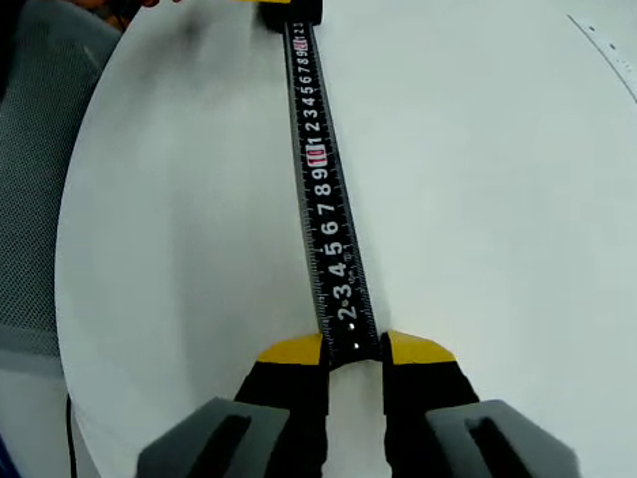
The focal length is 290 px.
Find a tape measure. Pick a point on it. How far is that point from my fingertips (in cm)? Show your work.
Where the fingertips would meet: pixel (367, 330), depth ≈ 12.5 cm
Tape measure: pixel (342, 298), depth ≈ 11.1 cm
Forward = object depth - fingertip depth = 11.1 - 12.5 = -1.4 cm
Right of the fingertips ≈ -1.1 cm
Down from the fingertips ≈ -2.1 cm
Distance = sqrt(forward^2 + right^2 + down^2) = sqrt((-1.4)^2 + (-1.1)^2 + (-2.1)^2) = 2.8 cm
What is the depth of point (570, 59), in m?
0.195
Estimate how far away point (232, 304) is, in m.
0.133
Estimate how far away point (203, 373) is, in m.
0.118
